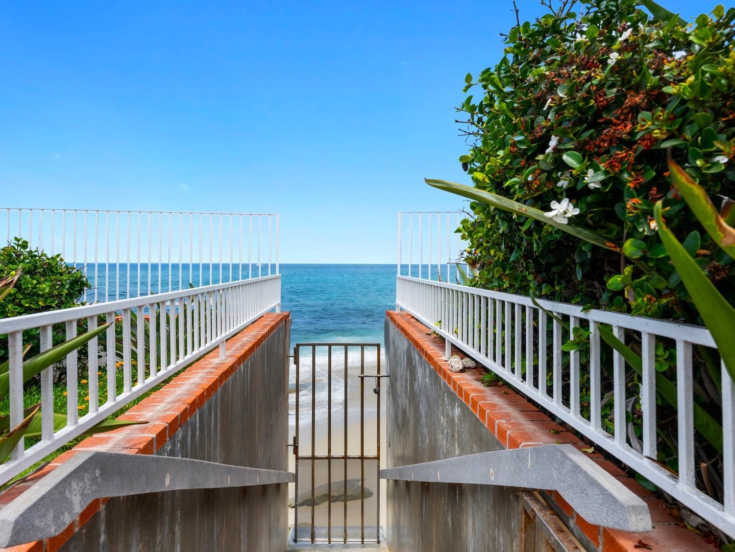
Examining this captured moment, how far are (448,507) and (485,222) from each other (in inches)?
77.8

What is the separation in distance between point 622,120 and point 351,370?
49.7 ft

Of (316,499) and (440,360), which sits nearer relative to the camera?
(440,360)

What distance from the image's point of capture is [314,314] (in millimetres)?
28614

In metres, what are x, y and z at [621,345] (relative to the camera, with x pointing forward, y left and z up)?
(1.15, -0.74, -0.20)

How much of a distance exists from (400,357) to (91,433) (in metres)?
4.23

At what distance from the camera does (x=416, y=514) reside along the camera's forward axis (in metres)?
3.78

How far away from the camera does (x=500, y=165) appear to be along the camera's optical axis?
1807 mm

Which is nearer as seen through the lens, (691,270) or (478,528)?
(691,270)

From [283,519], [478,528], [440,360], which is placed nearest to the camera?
[478,528]

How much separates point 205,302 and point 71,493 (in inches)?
81.8

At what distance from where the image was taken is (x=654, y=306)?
107 centimetres

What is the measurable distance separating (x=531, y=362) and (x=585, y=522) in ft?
2.04

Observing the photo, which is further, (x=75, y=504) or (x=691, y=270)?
(x=75, y=504)

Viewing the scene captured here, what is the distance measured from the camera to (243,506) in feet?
10.6

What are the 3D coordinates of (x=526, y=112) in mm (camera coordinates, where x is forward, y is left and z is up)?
(1786, -721, 744)

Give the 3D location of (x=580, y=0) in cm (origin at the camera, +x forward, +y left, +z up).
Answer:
(176, -95, 123)

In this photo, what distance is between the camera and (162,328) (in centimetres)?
209

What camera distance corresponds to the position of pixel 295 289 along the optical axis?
39.0m

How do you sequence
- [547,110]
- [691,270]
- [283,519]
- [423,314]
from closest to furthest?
[691,270] < [547,110] < [423,314] < [283,519]

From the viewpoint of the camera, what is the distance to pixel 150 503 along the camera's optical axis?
1.63 meters

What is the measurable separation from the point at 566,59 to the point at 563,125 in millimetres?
317

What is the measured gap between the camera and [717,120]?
1.09m
